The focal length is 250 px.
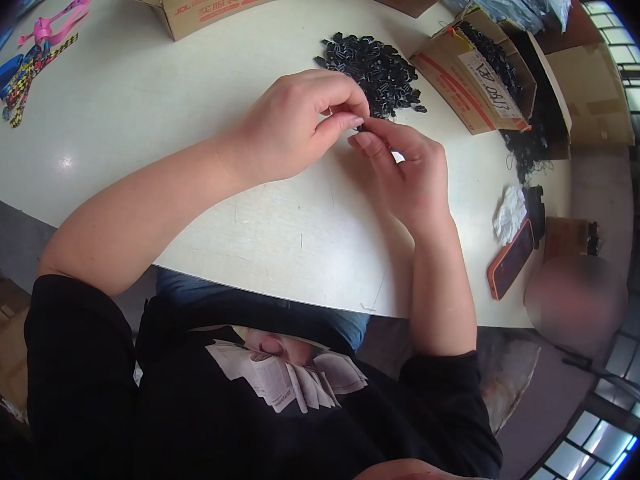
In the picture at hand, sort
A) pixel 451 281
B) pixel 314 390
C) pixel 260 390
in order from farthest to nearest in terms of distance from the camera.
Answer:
pixel 451 281 > pixel 314 390 > pixel 260 390

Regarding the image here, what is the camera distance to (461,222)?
1.041 feet

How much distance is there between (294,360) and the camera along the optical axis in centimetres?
23.7

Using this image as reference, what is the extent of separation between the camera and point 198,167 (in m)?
0.154

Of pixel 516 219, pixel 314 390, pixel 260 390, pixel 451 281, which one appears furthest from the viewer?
pixel 516 219

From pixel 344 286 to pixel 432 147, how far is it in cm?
17.0

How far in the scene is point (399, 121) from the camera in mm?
262

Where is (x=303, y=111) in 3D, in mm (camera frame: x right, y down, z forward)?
(-10, -82, 142)

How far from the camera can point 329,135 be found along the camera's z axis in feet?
0.573

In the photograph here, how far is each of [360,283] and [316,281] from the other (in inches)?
2.05

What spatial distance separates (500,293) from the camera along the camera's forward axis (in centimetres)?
34.6

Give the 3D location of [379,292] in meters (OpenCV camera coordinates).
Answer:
(0.072, 0.063, 0.284)

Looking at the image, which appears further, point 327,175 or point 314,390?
point 327,175

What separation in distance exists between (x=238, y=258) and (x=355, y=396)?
0.586 feet

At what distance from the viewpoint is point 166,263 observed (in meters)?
0.211

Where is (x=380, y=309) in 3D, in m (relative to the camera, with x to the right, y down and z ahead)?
(0.074, 0.084, 0.287)

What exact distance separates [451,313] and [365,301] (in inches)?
4.03

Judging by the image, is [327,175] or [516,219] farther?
[516,219]

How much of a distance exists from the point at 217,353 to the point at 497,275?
1.376 feet

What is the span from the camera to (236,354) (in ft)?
0.619

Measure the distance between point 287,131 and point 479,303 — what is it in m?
0.402

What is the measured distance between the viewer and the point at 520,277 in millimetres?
367
